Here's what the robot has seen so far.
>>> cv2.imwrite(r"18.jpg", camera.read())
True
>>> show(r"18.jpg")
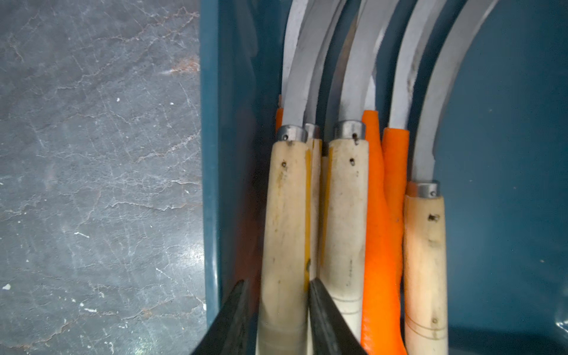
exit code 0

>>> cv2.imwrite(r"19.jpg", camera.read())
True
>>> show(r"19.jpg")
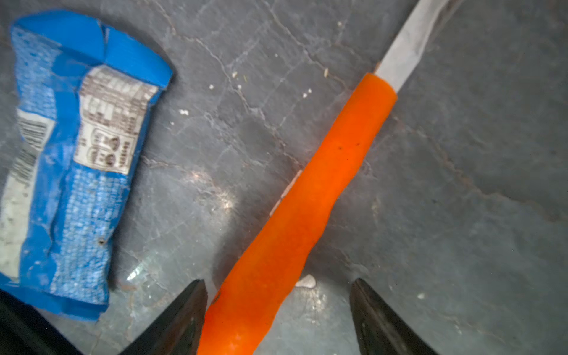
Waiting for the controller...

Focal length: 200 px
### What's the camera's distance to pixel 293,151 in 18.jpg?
about 94 mm

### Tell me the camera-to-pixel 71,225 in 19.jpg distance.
about 88 mm

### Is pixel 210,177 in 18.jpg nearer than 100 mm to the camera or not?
yes

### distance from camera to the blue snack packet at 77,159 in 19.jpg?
about 82 mm

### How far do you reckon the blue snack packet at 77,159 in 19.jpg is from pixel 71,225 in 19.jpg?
about 29 mm

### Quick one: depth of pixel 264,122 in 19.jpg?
about 90 mm

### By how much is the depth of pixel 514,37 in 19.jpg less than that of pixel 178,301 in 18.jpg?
105 mm

